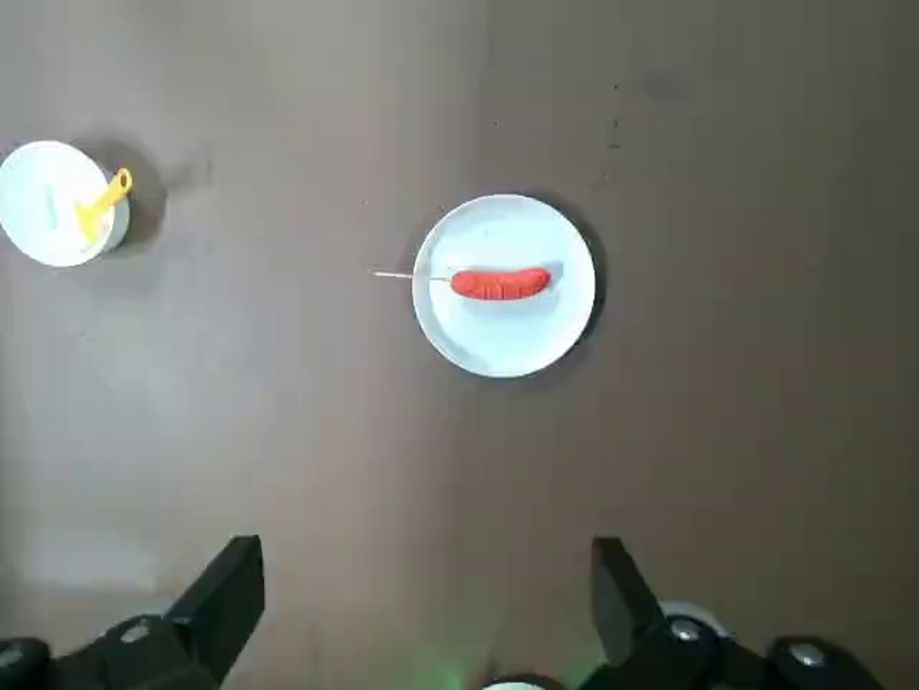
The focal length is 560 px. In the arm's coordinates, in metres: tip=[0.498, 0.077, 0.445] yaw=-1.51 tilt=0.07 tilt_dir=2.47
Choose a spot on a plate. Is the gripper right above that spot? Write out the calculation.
Plate: pixel (498, 230)
Spot straight below the gripper: (474, 329)
Gap right in the image ≈ 0.026 m
Gap up in the image ≈ 0.102 m
Image right, in the arm's axes = (cos(yaw), sin(yaw)) = (cos(-1.51), sin(-1.51)) = (0.061, -0.998)
Image up, in the arm's axes = (-sin(yaw), cos(yaw)) = (0.998, 0.061)
Move = gap right * image right + gap up * image up = 0.026 * (0.061, -0.998) + 0.102 * (0.998, 0.061) = (0.103, -0.020) m
Goal = tip + move = (0.498, 0.077) + (0.103, -0.020) = (0.601, 0.057) m
Distance to move = sqrt(0.103^2 + (-0.020)^2) = 0.105 m
Lined up (within 0.02 m)? 0.105 >= 0.02, so no
